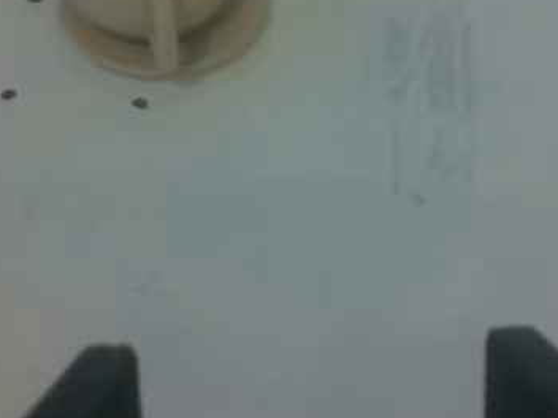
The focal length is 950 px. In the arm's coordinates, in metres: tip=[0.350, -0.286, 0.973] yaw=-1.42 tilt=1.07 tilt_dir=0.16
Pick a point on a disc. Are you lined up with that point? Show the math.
Disc: at (244, 16)
Spot straight below the gripper: below the picture
Offset right in the picture ≈ -0.019 m
Offset up in the picture ≈ 0.306 m
Picture right, in the arm's axes = (cos(yaw), sin(yaw)) = (cos(-1.42), sin(-1.42)) = (0.150, -0.989)
Picture up, in the arm's axes = (-sin(yaw), cos(yaw)) = (0.989, 0.150)
Move = offset right × picture right + offset up × picture up = -0.019 × (0.150, -0.989) + 0.306 × (0.989, 0.150) = (0.300, 0.065) m
New position = tip + move = (0.350, -0.286) + (0.300, 0.065) = (0.650, -0.221) m
Length of the move = √(0.300² + 0.065²) = 0.307 m
Lined up (within 0.02 m)? 0.307 ≥ 0.02, so no
